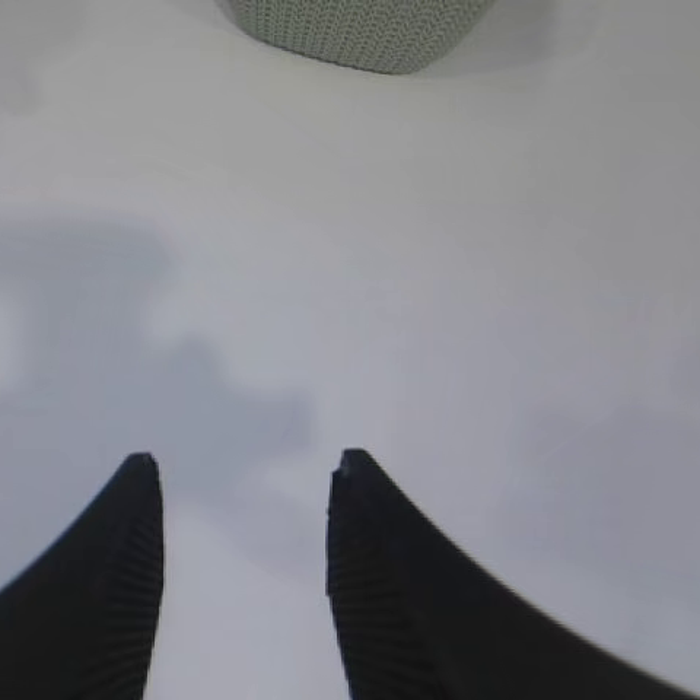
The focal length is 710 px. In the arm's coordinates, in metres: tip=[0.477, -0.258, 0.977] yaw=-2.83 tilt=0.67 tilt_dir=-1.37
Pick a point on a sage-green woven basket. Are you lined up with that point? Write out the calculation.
Sage-green woven basket: pixel (368, 35)
Going straight down, the gripper lands at: (193, 486)
Error right in the image ≈ 0.083 m
Error up in the image ≈ 0.217 m
Image right, in the arm's axes = (cos(yaw), sin(yaw)) = (cos(-2.83), sin(-2.83)) = (-0.952, -0.307)
Image up, in the arm's axes = (-sin(yaw), cos(yaw)) = (0.307, -0.952)
Move = error right × image right + error up × image up = 0.083 × (-0.952, -0.307) + 0.217 × (0.307, -0.952) = (-0.012, -0.232) m
Goal = tip + move = (0.477, -0.258) + (-0.012, -0.232) = (0.465, -0.490) m
Length of the move = √((-0.012)² + (-0.232)²) = 0.232 m
Lined up (within 0.02 m)? 0.232 ≥ 0.02, so no
